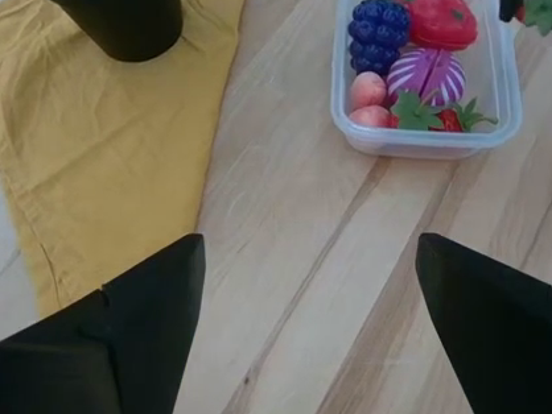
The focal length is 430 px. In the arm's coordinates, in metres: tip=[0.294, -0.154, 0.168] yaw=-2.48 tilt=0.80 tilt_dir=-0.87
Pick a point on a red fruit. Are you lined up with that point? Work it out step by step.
Red fruit: pixel (444, 28)
Where the gripper would land if it went straight down: (304, 333)
Gap right in the picture: about 0.112 m
Gap up in the picture: about 0.214 m
Picture right, in the arm's axes = (cos(yaw), sin(yaw)) = (cos(-2.48), sin(-2.48)) = (-0.789, -0.614)
Picture up, in the arm's axes = (-sin(yaw), cos(yaw)) = (0.614, -0.789)
Move = gap right * picture right + gap up * picture up = 0.112 * (-0.789, -0.614) + 0.214 * (0.614, -0.789) = (0.043, -0.238) m
Target = tip + move = (0.294, -0.154) + (0.043, -0.238) = (0.337, -0.392) m
Distance to move = sqrt(0.043^2 + (-0.238)^2) = 0.242 m
Lined up (within 0.02 m)? 0.242 >= 0.02, so no
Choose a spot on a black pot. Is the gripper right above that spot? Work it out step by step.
Black pot: pixel (123, 7)
Where the gripper would land if it went straight down: (304, 333)
Gap right in the picture: about -0.129 m
Gap up in the picture: about 0.226 m
Picture right, in the arm's axes = (cos(yaw), sin(yaw)) = (cos(-2.48), sin(-2.48)) = (-0.789, -0.614)
Picture up, in the arm's axes = (-sin(yaw), cos(yaw)) = (0.614, -0.789)
Move = gap right * picture right + gap up * picture up = -0.129 * (-0.789, -0.614) + 0.226 * (0.614, -0.789) = (0.241, -0.099) m
Target = tip + move = (0.294, -0.154) + (0.241, -0.099) = (0.535, -0.253) m
Distance to move = sqrt(0.241^2 + (-0.099)^2) = 0.261 m
Lined up (within 0.02 m)? 0.261 >= 0.02, so no
